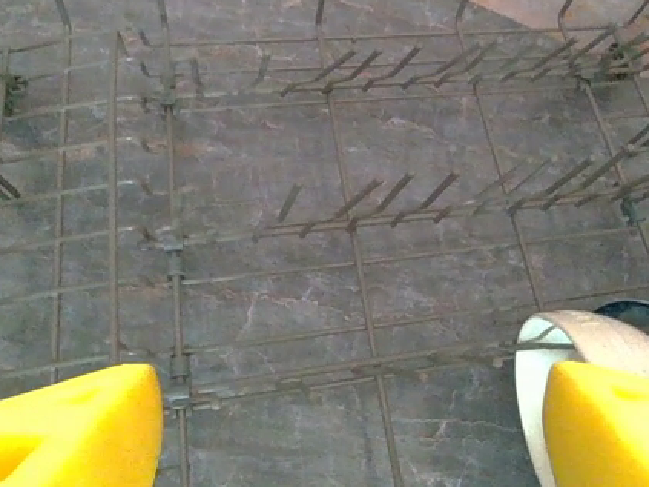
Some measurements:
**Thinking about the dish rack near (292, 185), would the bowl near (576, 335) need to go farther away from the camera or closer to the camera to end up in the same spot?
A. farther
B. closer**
A

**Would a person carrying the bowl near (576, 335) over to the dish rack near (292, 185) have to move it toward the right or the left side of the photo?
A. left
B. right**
A

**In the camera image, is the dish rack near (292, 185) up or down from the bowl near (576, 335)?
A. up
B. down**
A

